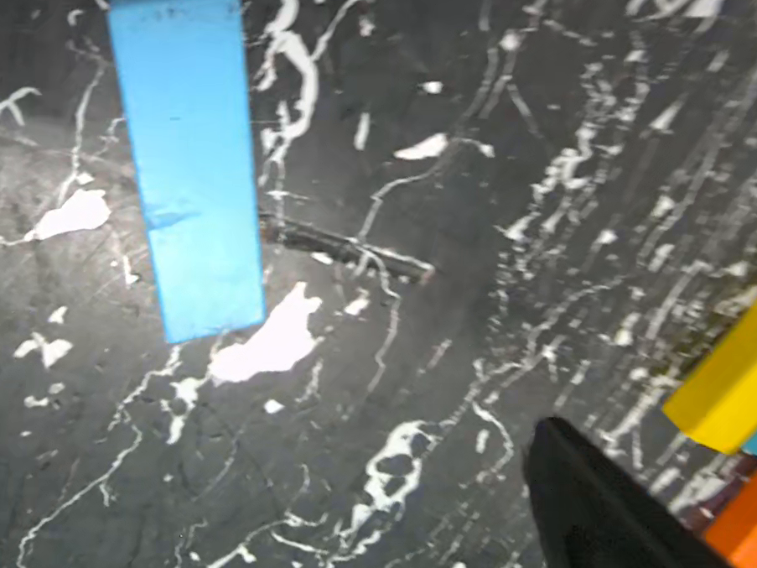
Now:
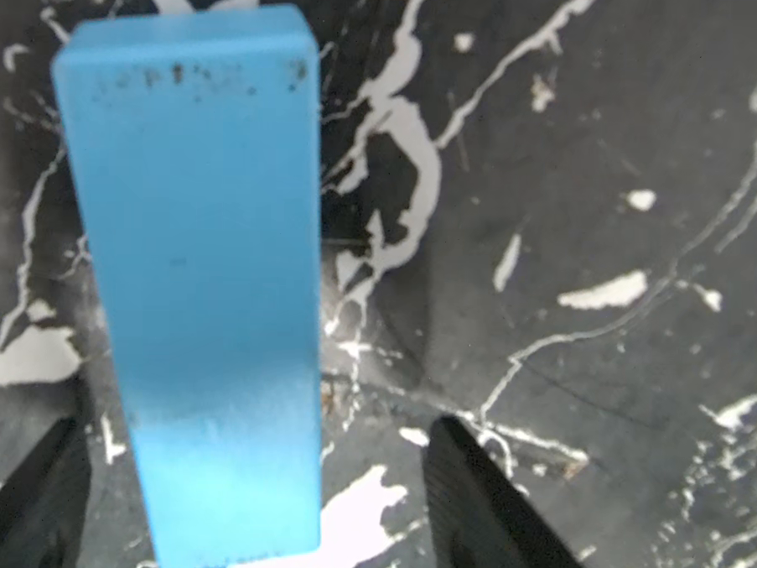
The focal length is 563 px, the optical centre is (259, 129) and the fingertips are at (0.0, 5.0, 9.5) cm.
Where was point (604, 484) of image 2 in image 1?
[447, 288]
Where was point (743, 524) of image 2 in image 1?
[541, 315]
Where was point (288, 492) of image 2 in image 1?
[243, 270]
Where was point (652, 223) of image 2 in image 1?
[441, 102]
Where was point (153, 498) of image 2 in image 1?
[164, 283]
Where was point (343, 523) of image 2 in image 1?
[281, 327]
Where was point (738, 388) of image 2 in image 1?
[515, 211]
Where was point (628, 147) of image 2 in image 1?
[419, 55]
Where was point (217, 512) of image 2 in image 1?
[206, 277]
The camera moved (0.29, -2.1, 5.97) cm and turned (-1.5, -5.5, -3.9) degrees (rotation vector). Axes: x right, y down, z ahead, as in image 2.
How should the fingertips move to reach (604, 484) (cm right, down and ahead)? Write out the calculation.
In image 1: (447, 288)
Lens distortion: small
Without the rotation = (447, 288) rotated by (1.5, 5.5, 3.9) degrees = (496, 292)
Disparity in y = 292 - 484 = -192 px
Pixels from centre = 292 - 129 = 163 px
Depth = (focal length * move down - pixels from centre * move ahead) / disparity = (563 * (-2.1) - 163 * 5.97) / (-192) = (-1182.3 - 973.11) / (-192) = -2155.41 / (-192) = 11.2 cm
Right of the camera ≈ 6.9 cm
Down from the camera ≈ 6.6 cm
From the fingertips = (right, down, depth) - fingertips = (6.9, 6.6, 11.2) - (0.0, 5.0, 9.5) = (6.9, 1.6, 1.7) cm
Between the fingers? no
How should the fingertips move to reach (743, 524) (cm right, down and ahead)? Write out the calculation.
In image 1: (541, 315)
Lens distortion: small
Without the rotation = (541, 315) rotated by (1.5, 5.5, 3.9) degrees = (595, 330)
Disparity in y = 330 - 524 = -194 px
Pixels from centre = 330 - 129 = 201 px
Depth = (focal length * move down - pixels from centre * move ahead) / disparity = (563 * (-2.1) - 201 * 5.97) / (-194) = (-1182.3 - 1199.97) / (-194) = -2382.27 / (-194) = 12.3 cm
Right of the camera ≈ 10.6 cm
Down from the camera ≈ 8.1 cm
From the fingertips = (right, down, depth) - fingertips = (10.6, 8.1, 12.3) - (0.0, 5.0, 9.5) = (10.6, 3.1, 2.8) cm
Between the fingers? no
